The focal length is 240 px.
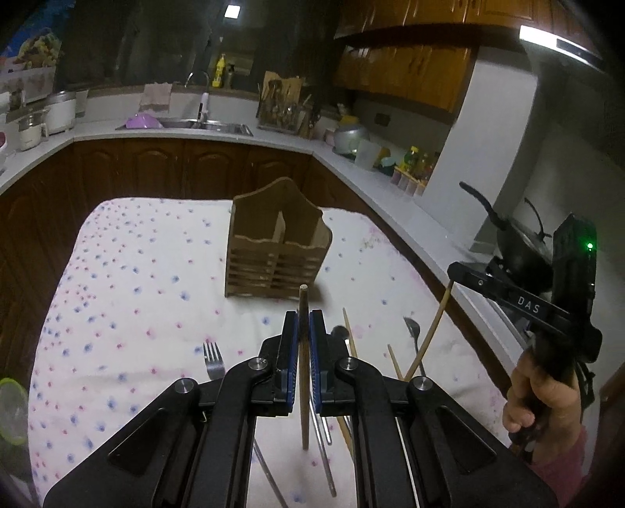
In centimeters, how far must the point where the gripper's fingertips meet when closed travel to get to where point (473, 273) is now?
17.2

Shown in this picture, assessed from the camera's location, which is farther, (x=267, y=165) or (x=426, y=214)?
(x=267, y=165)

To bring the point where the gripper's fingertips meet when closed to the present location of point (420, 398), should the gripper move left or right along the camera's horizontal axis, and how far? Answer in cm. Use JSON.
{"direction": "right", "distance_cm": 3.6}

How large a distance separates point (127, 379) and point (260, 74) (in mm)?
1987

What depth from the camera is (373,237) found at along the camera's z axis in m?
0.680

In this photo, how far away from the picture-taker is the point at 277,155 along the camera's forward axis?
4.163 ft

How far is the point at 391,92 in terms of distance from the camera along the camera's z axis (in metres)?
1.034

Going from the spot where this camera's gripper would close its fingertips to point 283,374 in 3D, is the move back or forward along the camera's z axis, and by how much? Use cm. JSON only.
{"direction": "back", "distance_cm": 5.9}

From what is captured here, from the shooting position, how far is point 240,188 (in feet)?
4.343

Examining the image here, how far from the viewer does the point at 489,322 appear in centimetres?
42.8

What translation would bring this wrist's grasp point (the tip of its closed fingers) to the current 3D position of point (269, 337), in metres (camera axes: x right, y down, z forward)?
(-0.046, 0.083, 0.209)

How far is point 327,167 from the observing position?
1.138m

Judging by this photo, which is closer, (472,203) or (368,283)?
(368,283)

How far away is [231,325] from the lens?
0.334 m

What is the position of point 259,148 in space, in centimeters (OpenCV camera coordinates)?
(-22.6, -59.0, 121.1)

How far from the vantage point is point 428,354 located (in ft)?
1.260

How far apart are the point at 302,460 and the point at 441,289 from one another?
531 millimetres

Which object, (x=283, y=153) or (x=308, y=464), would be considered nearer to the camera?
(x=308, y=464)

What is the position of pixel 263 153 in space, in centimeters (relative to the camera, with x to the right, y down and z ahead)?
(-20.9, -56.8, 123.4)

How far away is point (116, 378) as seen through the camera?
0.204 meters

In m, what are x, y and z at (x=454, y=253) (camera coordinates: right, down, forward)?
(0.505, -0.012, 0.681)

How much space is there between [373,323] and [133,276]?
1.427 feet

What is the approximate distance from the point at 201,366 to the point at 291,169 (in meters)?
1.260

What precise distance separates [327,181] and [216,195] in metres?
0.637

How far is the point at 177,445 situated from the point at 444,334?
537 mm

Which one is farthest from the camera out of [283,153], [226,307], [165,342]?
[283,153]

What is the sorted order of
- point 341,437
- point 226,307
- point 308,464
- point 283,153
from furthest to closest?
point 283,153 → point 226,307 → point 341,437 → point 308,464
